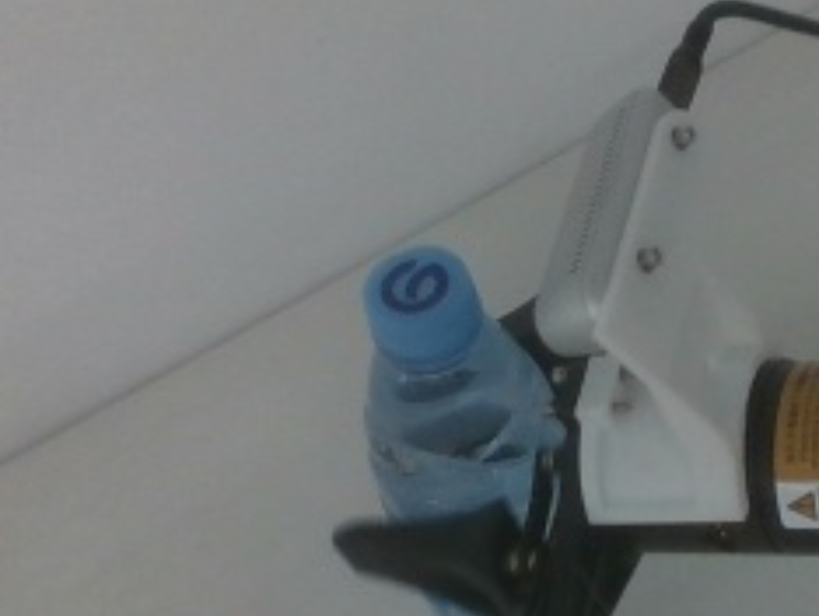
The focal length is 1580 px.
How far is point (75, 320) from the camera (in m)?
0.645
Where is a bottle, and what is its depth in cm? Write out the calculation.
Position in the image: (460, 418)
Edges: (463, 264), (463, 512)
Size in pixels = 512 − 264 = 248 px
Real size ≈ 7.4 cm
Depth = focal length × real size ÷ size in pixels = 1580 × 7.4 ÷ 248 = 47.1 cm
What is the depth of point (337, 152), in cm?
66.5
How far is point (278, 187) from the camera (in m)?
0.660
